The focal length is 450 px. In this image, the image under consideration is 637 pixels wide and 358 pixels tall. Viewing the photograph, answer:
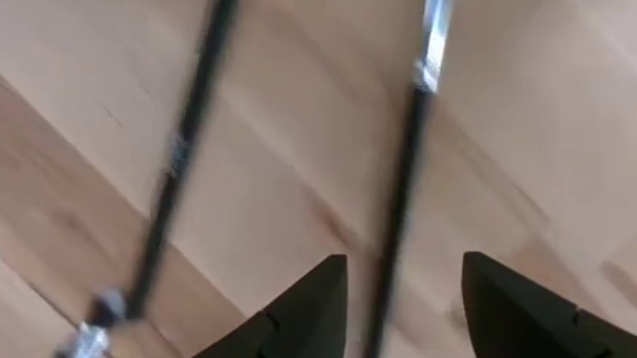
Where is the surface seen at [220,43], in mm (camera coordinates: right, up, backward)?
(-29, 40, -139)

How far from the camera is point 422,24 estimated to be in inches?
5.06

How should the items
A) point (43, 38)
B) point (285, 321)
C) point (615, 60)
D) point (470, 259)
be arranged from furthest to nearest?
point (43, 38) > point (615, 60) > point (470, 259) > point (285, 321)

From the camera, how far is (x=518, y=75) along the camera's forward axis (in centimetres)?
12.5

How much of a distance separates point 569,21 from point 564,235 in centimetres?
6.2

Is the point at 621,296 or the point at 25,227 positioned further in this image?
the point at 25,227

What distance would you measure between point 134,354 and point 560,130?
150 millimetres

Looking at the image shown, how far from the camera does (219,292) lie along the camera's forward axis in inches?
5.67

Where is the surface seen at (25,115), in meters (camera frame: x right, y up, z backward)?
(-0.091, 0.020, -0.150)

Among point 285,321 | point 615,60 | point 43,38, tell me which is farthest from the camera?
point 43,38

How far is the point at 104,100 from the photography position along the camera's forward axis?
0.15 m

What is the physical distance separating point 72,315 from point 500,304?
137 mm

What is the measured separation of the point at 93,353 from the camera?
0.15 metres

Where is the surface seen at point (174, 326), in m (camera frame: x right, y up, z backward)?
(-0.046, -0.047, -0.147)

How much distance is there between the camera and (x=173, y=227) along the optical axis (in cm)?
14.5

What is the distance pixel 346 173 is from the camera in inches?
5.32

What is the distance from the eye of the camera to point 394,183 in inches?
5.23

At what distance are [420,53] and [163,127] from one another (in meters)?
0.08

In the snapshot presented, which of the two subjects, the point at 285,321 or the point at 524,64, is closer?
the point at 285,321

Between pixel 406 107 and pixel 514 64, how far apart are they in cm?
3.4

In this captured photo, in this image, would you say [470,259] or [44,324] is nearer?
[470,259]

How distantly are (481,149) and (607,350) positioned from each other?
80 millimetres

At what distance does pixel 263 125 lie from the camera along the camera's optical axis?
5.44 inches
